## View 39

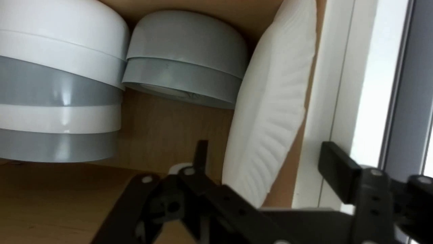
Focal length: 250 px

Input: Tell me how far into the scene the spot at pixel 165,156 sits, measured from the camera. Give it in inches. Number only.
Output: 19.4
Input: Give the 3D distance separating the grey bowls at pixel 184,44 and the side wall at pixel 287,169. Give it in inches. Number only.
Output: 7.7
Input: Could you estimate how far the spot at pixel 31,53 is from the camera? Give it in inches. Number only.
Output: 10.6
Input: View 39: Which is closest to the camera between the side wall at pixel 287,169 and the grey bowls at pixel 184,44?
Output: side wall
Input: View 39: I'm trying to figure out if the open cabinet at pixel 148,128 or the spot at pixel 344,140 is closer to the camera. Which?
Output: spot at pixel 344,140
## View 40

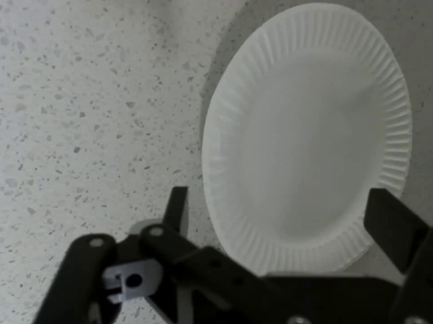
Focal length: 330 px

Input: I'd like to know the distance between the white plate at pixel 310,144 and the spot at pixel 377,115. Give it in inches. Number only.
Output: 3.3
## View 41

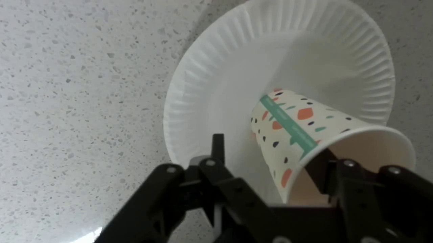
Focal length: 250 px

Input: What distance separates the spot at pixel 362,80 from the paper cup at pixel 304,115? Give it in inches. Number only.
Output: 4.4
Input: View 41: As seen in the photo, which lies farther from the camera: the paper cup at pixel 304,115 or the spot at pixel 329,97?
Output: spot at pixel 329,97
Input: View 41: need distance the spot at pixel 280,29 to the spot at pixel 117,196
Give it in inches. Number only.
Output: 8.9
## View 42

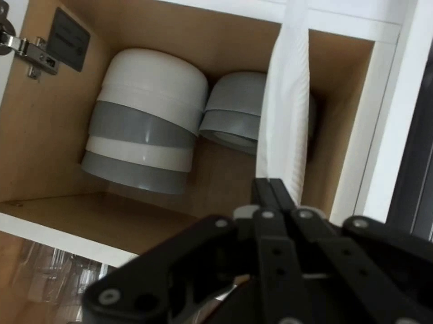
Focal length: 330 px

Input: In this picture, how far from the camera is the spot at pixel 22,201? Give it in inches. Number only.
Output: 15.8
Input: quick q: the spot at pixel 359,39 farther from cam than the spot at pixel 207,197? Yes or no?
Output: No.
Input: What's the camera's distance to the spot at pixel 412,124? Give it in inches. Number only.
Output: 14.4
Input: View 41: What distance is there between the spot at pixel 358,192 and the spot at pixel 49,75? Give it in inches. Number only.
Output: 8.7
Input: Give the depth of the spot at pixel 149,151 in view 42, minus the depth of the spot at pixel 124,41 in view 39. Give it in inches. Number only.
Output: 5.0
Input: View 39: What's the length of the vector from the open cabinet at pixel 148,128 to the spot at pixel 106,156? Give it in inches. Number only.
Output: 6.1
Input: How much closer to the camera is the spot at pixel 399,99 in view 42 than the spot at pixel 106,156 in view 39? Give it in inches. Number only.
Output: 2.4
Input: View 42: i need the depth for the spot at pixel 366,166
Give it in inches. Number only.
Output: 11.9
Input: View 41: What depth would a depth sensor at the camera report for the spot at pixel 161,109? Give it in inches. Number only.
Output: 8.8
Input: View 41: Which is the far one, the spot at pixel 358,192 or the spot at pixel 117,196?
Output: spot at pixel 117,196
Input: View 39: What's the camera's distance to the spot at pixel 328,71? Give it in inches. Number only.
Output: 6.5
